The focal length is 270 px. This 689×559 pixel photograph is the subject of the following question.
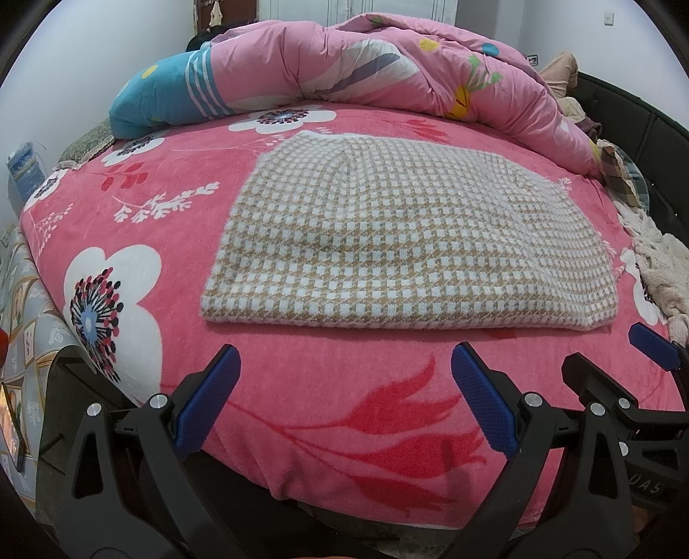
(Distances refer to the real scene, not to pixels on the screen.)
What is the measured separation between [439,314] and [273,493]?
0.19 m

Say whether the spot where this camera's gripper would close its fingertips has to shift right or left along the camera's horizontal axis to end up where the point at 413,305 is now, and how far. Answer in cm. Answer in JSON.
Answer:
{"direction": "right", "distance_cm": 4.9}

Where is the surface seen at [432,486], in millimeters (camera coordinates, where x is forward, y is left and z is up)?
(129, -59, -144)

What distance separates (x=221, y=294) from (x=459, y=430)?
205 millimetres

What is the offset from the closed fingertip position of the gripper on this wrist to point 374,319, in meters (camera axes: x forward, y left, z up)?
(0.058, -0.020, 0.002)

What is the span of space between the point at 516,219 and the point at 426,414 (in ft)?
0.72

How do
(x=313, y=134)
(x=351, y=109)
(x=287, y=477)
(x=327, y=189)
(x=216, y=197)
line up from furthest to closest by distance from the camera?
(x=351, y=109)
(x=313, y=134)
(x=216, y=197)
(x=327, y=189)
(x=287, y=477)

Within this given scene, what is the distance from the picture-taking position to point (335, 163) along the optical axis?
11.19 inches

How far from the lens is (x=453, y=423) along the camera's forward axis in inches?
6.09

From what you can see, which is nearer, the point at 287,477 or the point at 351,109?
the point at 287,477

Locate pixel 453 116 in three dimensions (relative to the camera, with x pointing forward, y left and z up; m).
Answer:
(0.584, -0.290, 0.427)

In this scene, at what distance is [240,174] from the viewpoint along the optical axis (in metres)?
0.34

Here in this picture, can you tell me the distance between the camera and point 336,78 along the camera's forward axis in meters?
0.54

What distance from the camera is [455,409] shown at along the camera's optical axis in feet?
0.53

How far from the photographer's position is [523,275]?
0.19 m

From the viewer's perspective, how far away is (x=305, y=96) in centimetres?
61.6

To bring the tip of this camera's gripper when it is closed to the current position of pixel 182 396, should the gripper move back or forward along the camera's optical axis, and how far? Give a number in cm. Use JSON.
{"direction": "back", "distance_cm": 6.2}

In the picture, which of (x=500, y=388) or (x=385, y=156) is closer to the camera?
(x=500, y=388)

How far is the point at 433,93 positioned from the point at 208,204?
0.59 m

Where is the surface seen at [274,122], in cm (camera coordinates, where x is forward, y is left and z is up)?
(52.5, 16.8, 35.2)

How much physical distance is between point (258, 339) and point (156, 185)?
343 mm

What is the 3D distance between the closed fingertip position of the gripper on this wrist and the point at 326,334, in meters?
0.07

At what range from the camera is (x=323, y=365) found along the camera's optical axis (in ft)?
0.60

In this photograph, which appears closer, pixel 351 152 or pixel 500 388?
pixel 500 388

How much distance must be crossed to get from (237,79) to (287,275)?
1.928 feet

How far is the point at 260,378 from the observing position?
0.569ft

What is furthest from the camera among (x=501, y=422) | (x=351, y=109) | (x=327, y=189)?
(x=351, y=109)
